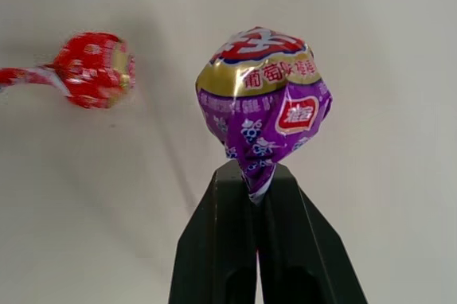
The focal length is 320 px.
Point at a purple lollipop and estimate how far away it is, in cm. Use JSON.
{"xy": [263, 104], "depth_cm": 6.7}
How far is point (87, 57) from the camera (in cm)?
11.5
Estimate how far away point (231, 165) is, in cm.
8.3
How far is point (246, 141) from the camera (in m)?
0.07
